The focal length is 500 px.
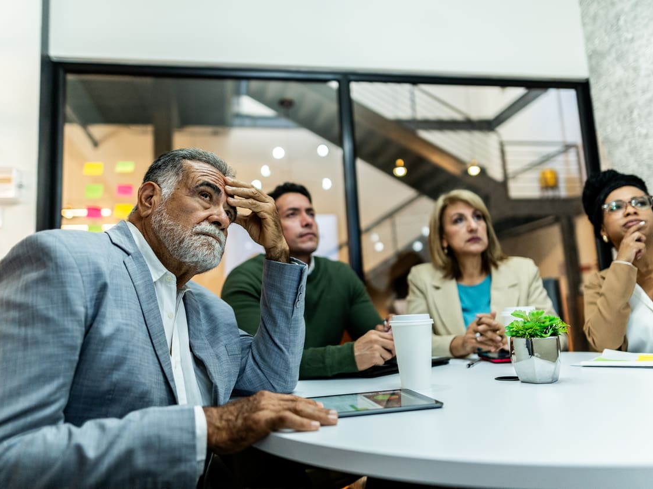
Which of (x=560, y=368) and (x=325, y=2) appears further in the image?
(x=325, y=2)

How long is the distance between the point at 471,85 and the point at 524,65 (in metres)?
0.35

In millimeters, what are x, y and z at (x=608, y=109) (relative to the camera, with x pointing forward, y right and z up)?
(2967, 1672, 804)

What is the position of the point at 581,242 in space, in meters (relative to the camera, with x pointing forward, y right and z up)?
(3.02, 1.54, 0.01)

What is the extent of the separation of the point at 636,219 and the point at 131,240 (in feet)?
6.18

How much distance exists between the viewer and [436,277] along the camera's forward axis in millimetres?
2384

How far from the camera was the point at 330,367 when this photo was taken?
1.34m

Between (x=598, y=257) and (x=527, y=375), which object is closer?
(x=527, y=375)

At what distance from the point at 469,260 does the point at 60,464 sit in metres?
2.05

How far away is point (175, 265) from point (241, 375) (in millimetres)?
308

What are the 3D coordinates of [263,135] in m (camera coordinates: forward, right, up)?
(2.86, -0.37, 0.63)

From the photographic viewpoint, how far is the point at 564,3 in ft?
10.4

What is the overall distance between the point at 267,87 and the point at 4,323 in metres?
2.40

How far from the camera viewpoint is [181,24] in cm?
279

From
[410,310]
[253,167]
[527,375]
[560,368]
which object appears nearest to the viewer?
[527,375]

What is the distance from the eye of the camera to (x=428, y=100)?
3.05 metres

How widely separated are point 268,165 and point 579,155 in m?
1.93

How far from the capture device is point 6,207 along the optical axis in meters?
2.39

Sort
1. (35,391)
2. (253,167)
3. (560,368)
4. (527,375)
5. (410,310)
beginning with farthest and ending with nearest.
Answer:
1. (253,167)
2. (410,310)
3. (560,368)
4. (527,375)
5. (35,391)

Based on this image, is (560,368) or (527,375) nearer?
(527,375)

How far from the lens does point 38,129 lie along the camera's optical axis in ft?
8.24

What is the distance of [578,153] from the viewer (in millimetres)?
3122

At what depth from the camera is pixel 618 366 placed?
1.26 m
